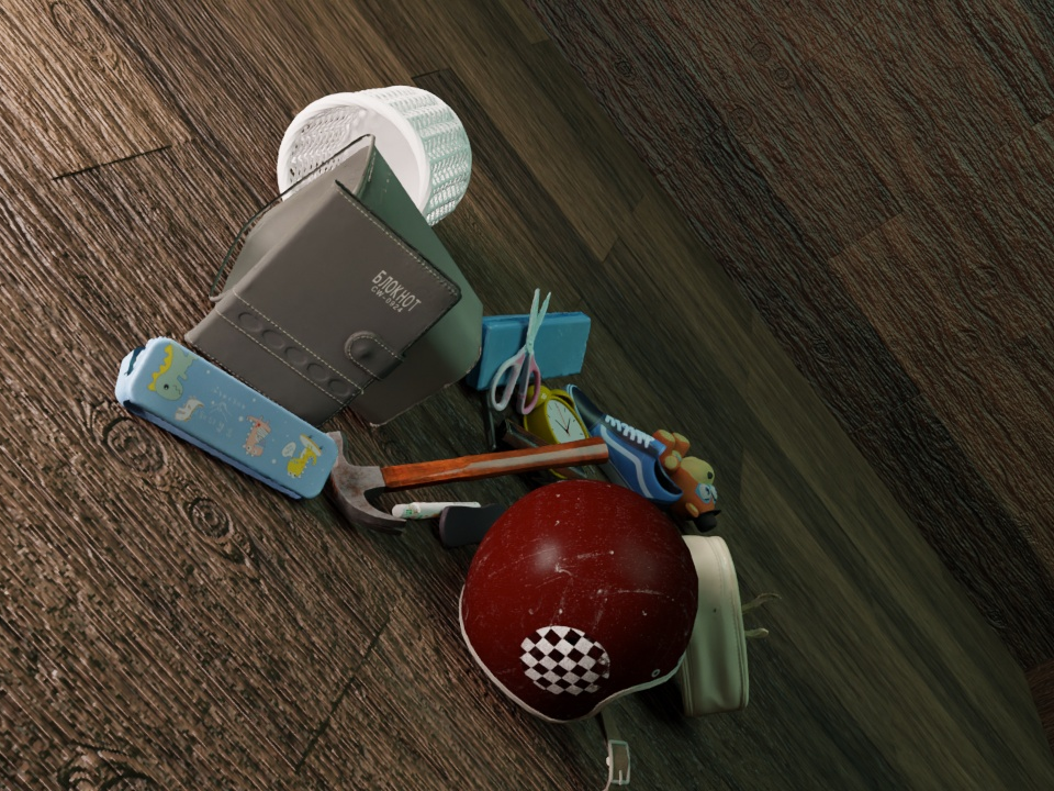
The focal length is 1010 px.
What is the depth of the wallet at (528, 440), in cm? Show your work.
Edge pixels: (504, 420), (580, 478)
Physical size across the line of sight ≈ 12.3 cm
Apparent size = √((580 − 504)² + (478 − 420)²) = 96 px
Distance from the camera = focal length × physical size / apparent size = 1010 × 12.3 / 96 = 129.4 cm
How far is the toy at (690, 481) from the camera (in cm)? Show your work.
Edge pixels: (679, 433), (702, 532)
Physical size across the line of sight ≈ 16.4 cm
Apparent size = √((702 − 679)² + (532 − 433)²) = 102 px
Distance from the camera = focal length × physical size / apparent size = 1010 × 16.4 / 102 = 162.4 cm
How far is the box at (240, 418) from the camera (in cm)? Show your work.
Edge pixels: (121, 359), (331, 472)
Physical size across the line of sight ≈ 20.7 cm
Apparent size = √((331 − 121)² + (472 − 359)²) = 238 px
Distance from the camera = focal length × physical size / apparent size = 1010 × 20.7 / 238 = 87.8 cm
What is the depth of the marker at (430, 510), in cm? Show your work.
Edge pixels: (391, 508), (479, 507)
Physical size across the line of sight ≈ 9.4 cm
Apparent size = √((479 − 391)² + (508 − 507)²) = 88 px
Distance from the camera = focal length × physical size / apparent size = 1010 × 9.4 / 88 = 107.9 cm
